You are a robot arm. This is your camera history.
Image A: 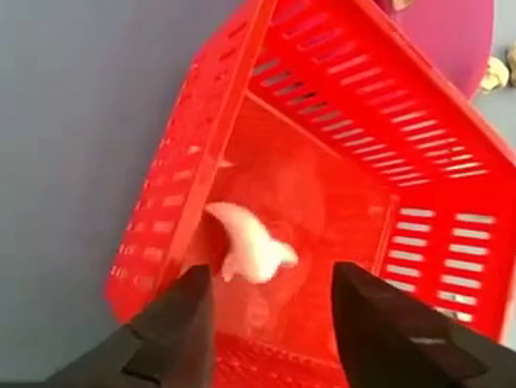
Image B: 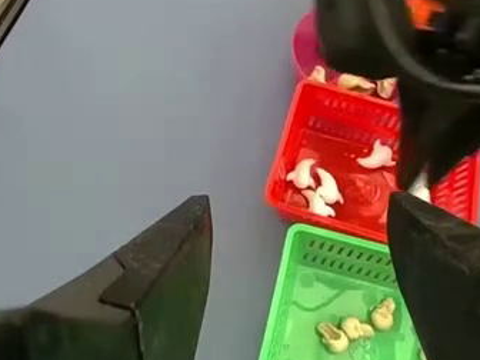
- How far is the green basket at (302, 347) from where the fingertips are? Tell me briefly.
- 10.2 inches, roughly.
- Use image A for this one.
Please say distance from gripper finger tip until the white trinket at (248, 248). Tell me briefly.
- approx 2.0 inches
